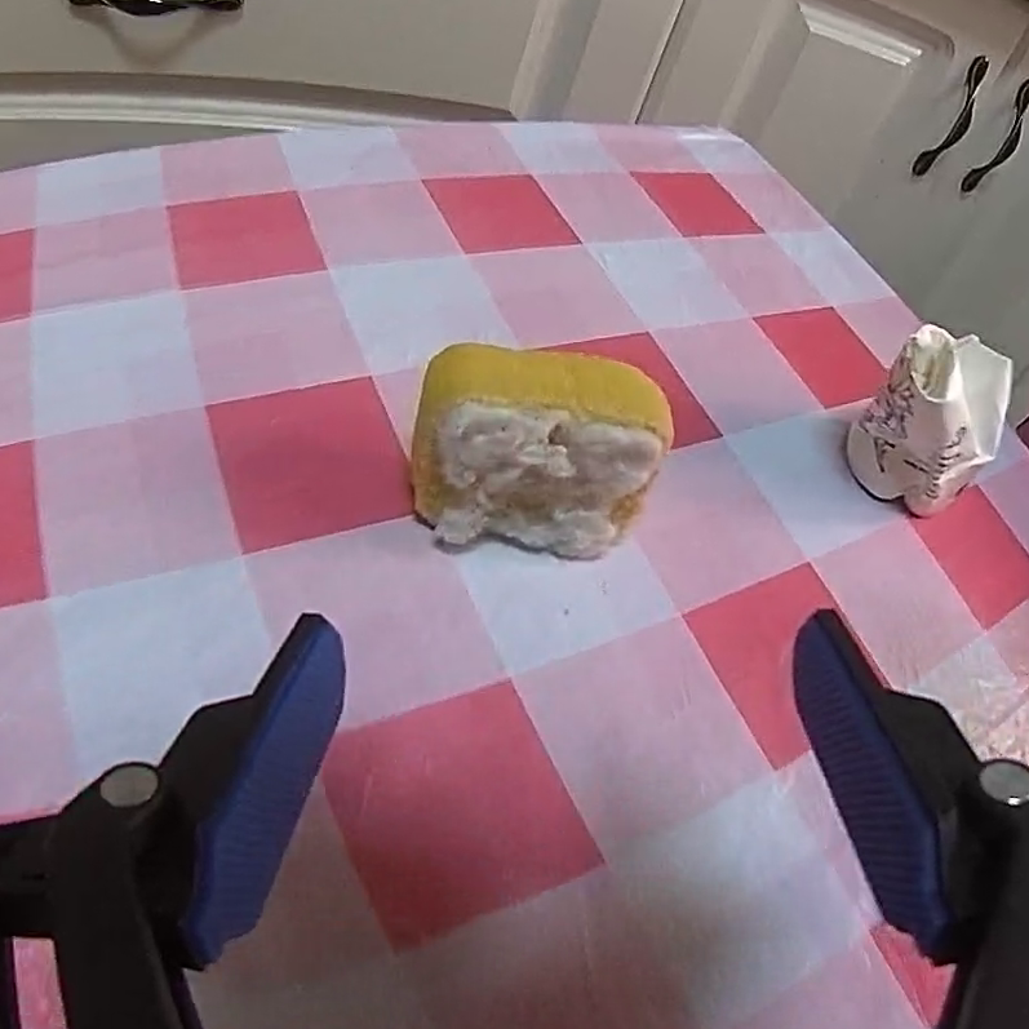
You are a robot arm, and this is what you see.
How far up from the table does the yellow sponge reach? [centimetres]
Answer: 5.5 centimetres
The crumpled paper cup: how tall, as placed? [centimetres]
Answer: 6.8 centimetres
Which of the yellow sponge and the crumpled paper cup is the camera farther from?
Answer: the crumpled paper cup
